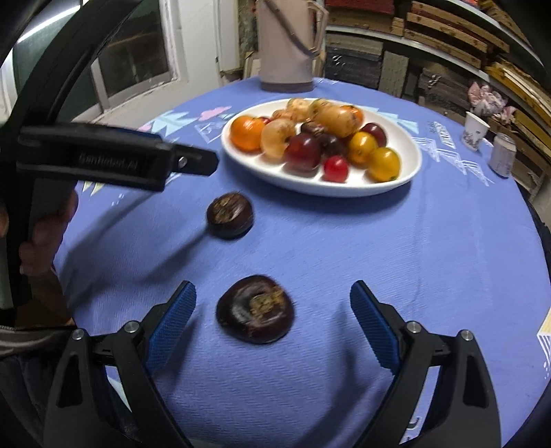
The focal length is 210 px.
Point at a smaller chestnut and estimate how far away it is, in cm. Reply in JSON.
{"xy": [230, 218], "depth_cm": 16.4}
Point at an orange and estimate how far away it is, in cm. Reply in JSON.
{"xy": [245, 131], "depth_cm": 22.5}
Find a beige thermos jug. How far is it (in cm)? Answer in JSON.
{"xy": [289, 47], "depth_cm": 39.3}
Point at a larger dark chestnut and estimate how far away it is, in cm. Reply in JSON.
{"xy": [255, 310], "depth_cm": 11.5}
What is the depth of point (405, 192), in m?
0.209
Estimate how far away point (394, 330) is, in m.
0.069
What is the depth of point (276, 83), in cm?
48.4
